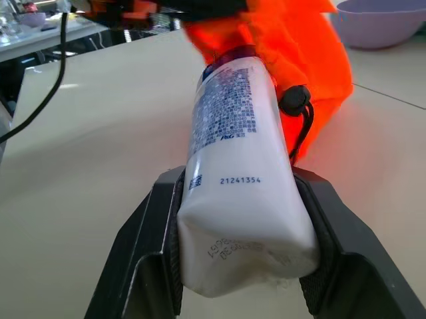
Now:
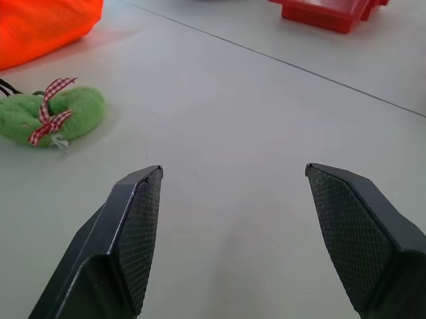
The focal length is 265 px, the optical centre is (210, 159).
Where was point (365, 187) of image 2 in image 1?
on the gripper
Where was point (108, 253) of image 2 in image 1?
on the gripper
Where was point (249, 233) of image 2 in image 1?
out of view
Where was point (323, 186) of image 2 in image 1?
on the gripper
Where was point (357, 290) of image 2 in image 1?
on the gripper
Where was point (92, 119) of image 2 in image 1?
hidden
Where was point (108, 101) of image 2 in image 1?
hidden
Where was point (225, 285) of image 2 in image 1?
out of view
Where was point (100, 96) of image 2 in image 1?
hidden
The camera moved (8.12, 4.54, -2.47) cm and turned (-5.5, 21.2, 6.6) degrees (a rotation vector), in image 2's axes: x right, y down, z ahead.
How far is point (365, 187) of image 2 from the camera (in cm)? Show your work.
Match in image 1: it moves with the camera, so can't triangulate
Depth ≈ 7.3 cm
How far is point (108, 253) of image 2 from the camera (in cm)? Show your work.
Match in image 1: it moves with the camera, so can't triangulate
Depth ≈ 5.7 cm
